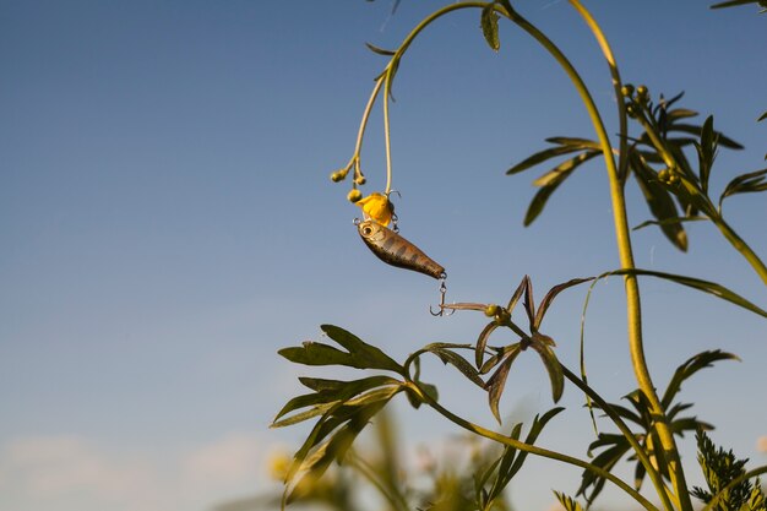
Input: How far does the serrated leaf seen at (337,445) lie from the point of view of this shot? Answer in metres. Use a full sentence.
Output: The distance between the camera and the serrated leaf seen at (337,445) comes out to 0.539 metres.
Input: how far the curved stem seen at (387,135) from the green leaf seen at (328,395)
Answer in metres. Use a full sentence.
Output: The distance separating the curved stem seen at (387,135) and the green leaf seen at (328,395) is roughly 0.153 metres.
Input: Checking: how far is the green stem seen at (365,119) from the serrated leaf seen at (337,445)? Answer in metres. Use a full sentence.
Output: The distance of the green stem seen at (365,119) from the serrated leaf seen at (337,445) is about 0.170 metres.
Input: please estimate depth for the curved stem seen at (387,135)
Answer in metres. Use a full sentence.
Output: Relative to the camera, the curved stem seen at (387,135) sits at a depth of 0.638 metres.
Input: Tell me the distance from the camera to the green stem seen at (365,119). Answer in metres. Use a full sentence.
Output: The green stem seen at (365,119) lies at roughly 0.621 metres from the camera.
